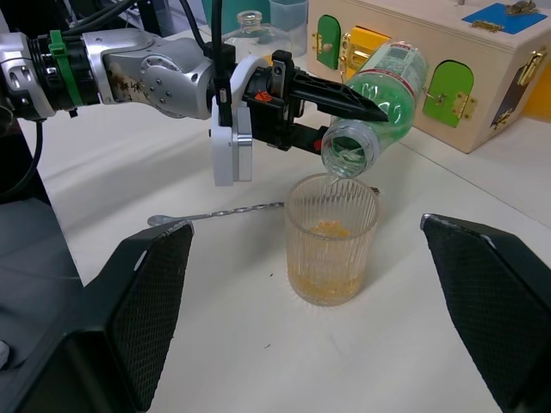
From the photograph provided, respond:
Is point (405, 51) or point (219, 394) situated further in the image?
point (405, 51)

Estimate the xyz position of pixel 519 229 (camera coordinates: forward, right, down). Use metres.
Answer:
(0.328, 0.242, 0.026)

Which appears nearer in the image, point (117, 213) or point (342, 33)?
point (117, 213)

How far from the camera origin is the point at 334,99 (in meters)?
0.246

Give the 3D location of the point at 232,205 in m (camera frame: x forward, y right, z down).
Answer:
(0.365, -0.045, 0.002)

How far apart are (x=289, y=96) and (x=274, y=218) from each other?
0.136 metres

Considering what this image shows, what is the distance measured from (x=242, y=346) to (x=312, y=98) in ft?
0.648

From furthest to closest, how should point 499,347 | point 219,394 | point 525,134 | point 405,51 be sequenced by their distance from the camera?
point 525,134, point 405,51, point 219,394, point 499,347

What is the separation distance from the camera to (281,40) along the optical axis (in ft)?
1.335

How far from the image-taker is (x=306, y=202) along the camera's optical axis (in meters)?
0.265

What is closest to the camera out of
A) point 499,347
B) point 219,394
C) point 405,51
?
point 499,347

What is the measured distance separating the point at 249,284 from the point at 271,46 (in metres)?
0.280

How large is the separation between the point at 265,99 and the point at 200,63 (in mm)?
59

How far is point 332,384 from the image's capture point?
0.792 ft

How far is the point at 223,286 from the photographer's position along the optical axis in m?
0.299

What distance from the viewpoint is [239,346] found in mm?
263

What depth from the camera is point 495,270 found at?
70 millimetres

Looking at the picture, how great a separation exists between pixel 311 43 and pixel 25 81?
41.5cm

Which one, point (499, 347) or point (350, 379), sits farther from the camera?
point (350, 379)

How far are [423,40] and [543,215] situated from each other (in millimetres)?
233

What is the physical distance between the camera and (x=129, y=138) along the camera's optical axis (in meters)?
0.455

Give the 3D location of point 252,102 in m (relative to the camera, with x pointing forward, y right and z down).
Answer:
(0.248, -0.016, -0.074)

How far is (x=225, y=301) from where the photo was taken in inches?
11.41
